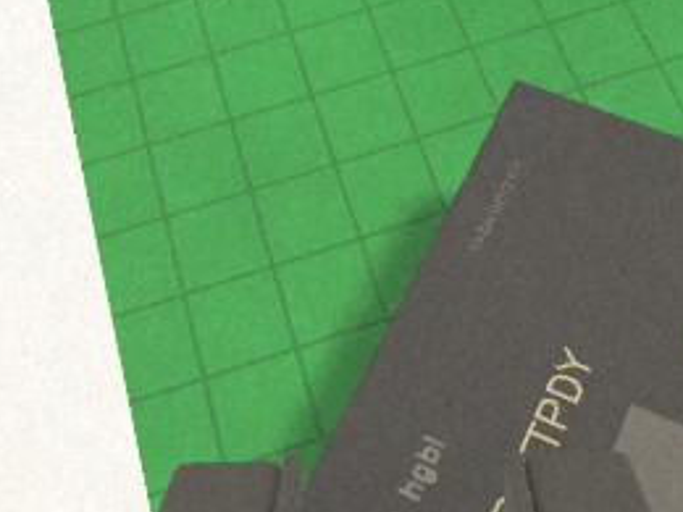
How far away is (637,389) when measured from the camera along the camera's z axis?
16.8 centimetres

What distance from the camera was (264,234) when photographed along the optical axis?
0.250 metres

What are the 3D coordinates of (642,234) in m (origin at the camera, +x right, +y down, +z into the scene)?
(0.057, -0.004, 0.180)

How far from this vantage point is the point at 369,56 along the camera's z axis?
269mm

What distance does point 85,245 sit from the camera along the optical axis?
0.256m

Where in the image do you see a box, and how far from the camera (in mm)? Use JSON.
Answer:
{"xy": [589, 347], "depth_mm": 173}

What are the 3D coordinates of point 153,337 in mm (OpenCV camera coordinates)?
(-45, 20, 242)

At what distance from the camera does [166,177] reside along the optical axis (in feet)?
0.855

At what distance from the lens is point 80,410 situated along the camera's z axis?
237 millimetres

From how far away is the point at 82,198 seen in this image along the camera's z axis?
262 mm

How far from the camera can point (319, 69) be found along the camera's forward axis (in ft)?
0.883
